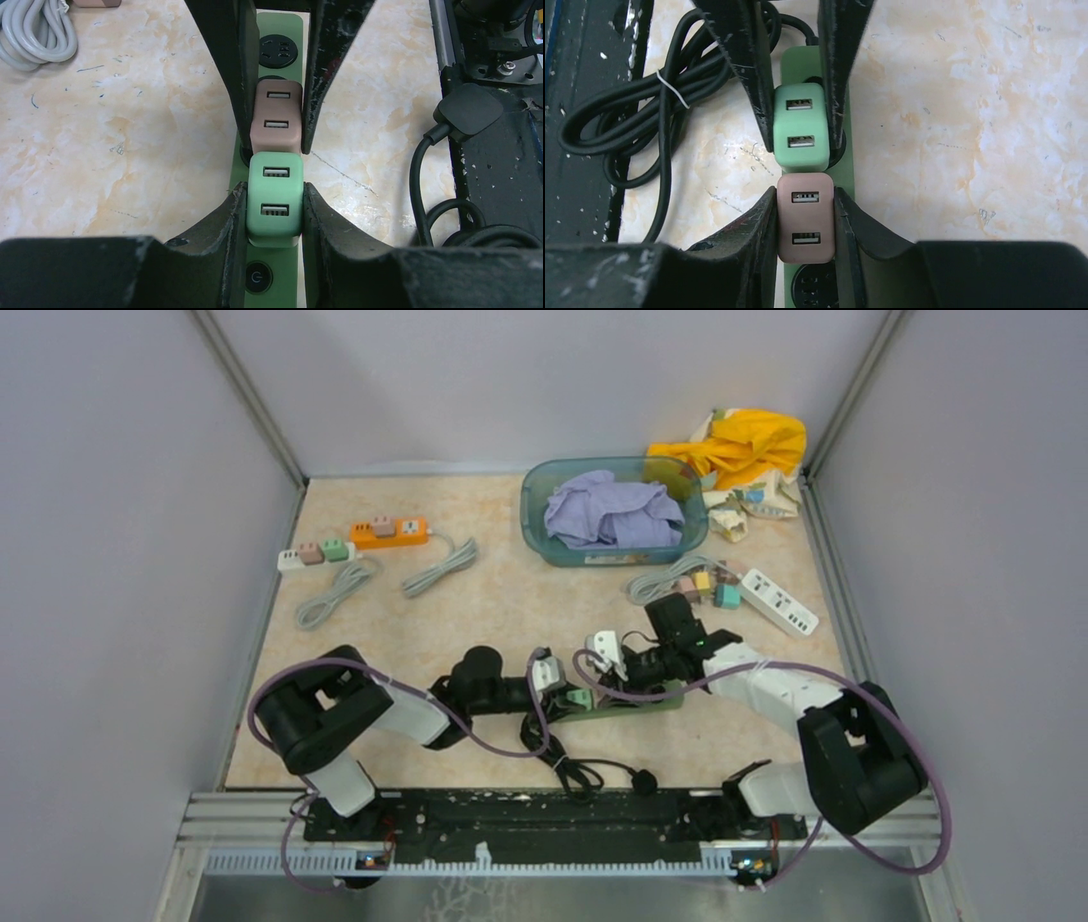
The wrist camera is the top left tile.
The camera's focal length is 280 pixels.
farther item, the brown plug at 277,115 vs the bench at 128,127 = bench
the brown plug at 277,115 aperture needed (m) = 0.024
